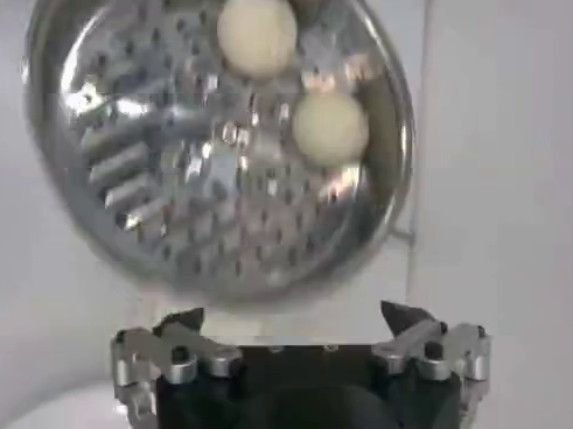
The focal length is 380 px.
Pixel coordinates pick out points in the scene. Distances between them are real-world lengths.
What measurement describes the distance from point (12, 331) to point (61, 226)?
0.378 ft

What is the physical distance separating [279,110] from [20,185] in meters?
0.288

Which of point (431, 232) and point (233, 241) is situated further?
point (431, 232)

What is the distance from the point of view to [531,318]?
0.417 m

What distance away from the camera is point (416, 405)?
117 mm

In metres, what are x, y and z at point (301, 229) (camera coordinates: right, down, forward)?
(0.014, 0.014, 0.354)

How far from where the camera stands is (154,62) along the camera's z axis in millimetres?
318

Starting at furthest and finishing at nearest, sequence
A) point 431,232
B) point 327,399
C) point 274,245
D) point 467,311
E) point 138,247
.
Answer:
1. point 431,232
2. point 467,311
3. point 274,245
4. point 138,247
5. point 327,399

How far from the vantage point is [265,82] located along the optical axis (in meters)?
0.346

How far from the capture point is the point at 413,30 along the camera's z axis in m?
0.665

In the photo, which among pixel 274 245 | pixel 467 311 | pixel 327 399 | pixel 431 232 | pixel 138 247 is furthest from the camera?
pixel 431 232

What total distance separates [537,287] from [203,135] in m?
0.387

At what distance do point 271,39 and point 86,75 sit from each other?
0.147 m

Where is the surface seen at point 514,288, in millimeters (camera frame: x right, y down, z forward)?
(263, 86, 443)

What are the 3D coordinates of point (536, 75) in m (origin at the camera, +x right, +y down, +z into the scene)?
(0.314, -0.175, 0.484)

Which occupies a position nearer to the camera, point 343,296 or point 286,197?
point 286,197

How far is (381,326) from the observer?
0.548 meters

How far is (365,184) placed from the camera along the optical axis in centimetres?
35.6

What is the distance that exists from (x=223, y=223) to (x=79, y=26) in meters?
0.181

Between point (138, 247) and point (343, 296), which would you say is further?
point (343, 296)

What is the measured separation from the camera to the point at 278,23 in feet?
1.008

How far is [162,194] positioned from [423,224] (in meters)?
0.424

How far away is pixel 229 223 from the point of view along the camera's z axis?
328 millimetres
